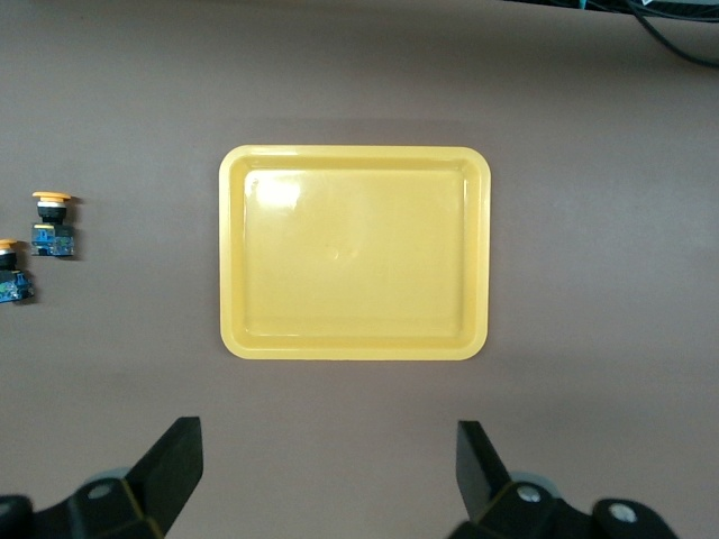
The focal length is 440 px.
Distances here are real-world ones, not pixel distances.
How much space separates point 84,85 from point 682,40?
30.36 inches

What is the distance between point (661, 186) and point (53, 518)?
0.674 meters

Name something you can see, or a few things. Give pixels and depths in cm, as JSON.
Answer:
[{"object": "yellow tray", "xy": [354, 253], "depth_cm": 56.5}]

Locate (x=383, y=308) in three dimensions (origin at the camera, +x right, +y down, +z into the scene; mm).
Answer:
(28, 48, 569)

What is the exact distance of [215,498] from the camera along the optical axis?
0.579m

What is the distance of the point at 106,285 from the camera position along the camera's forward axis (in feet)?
1.858

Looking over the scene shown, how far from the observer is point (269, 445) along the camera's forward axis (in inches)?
22.67

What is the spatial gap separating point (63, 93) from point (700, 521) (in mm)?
1013

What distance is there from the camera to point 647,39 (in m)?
0.555

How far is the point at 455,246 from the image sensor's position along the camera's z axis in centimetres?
56.5

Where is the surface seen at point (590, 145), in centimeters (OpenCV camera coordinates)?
(29.6, -16.3, 56.0)

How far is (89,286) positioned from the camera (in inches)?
22.30

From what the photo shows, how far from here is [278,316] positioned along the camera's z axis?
0.569 meters

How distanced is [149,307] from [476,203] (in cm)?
44.3

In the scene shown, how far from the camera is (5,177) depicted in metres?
0.560
